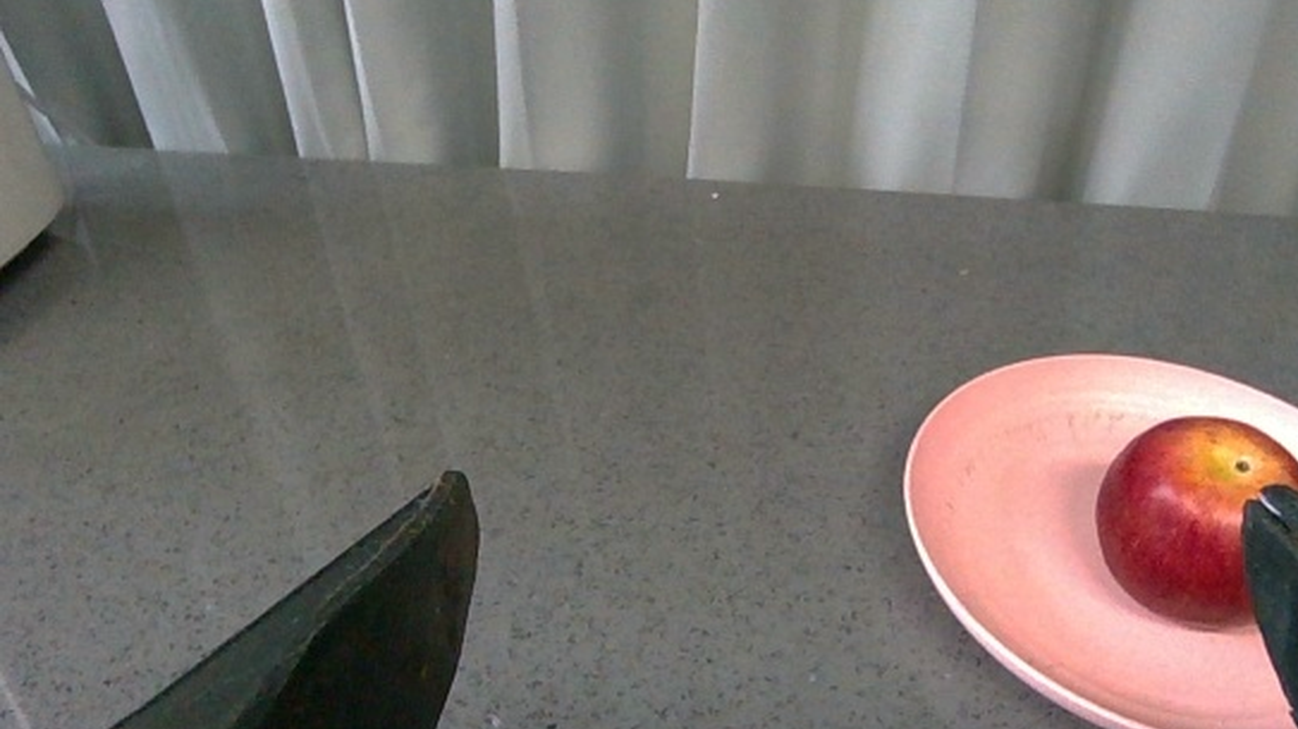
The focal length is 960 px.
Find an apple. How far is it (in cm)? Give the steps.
Pixel: (1172, 500)
Edge pixels: (1148, 605), (1240, 424)
Size in the image = sqrt((1240 - 1148)^2 + (605 - 424)^2) = 203 px
Real size: about 8.0 cm
Depth = focal length * real size / size in the image = 960 * 8.0 / 203 = 37.8 cm
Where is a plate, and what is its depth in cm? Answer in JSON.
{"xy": [1012, 455], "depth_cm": 46.7}
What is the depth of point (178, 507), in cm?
43.9
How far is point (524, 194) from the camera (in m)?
0.728
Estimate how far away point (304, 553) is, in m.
0.416
